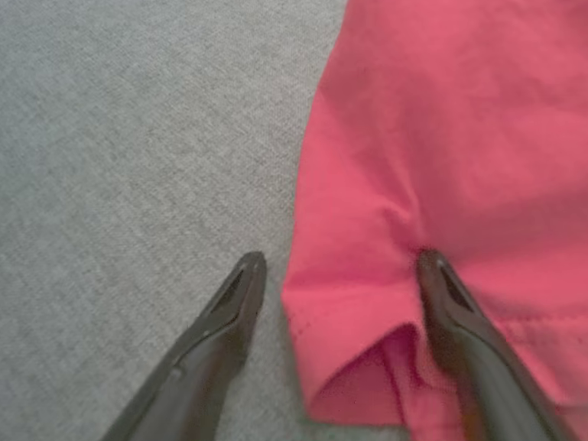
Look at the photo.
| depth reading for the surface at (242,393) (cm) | 9 |
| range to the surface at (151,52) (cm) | 16 |
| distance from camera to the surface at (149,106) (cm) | 14 |
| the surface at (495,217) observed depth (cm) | 9 |
